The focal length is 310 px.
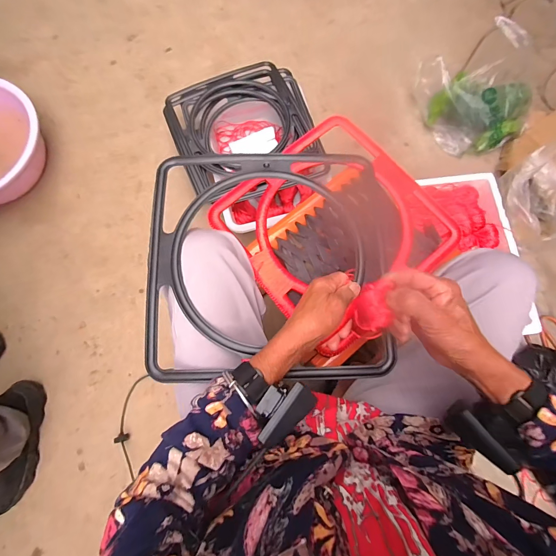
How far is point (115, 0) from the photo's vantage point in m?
1.050

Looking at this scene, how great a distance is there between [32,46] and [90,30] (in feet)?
0.630

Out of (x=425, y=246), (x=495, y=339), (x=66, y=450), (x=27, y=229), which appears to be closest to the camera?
(x=495, y=339)

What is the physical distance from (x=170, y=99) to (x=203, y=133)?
141 millimetres

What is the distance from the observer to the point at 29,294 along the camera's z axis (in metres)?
0.822

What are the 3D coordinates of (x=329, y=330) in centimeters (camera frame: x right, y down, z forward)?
(5.9, 6.0, 35.1)

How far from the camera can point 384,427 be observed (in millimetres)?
391

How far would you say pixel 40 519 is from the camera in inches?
28.20

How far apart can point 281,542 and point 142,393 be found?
0.660 m

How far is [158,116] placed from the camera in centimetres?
96.6

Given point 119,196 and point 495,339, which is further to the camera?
point 119,196

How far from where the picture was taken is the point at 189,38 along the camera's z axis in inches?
40.70

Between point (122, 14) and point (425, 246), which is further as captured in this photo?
point (122, 14)

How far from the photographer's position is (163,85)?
98.6 cm

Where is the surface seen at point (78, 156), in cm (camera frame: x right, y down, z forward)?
(-59.0, -36.1, 91.4)

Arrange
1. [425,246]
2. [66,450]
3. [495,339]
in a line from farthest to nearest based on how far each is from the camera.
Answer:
[66,450] > [425,246] > [495,339]

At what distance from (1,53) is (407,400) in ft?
4.994

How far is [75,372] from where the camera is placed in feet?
2.566

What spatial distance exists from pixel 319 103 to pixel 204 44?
1.447 feet

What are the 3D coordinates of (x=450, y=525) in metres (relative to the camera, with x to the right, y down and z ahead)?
(0.122, 0.175, 0.219)

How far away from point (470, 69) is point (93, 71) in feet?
3.906

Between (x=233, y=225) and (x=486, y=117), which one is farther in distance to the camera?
(x=486, y=117)

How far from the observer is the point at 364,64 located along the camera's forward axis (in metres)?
1.107
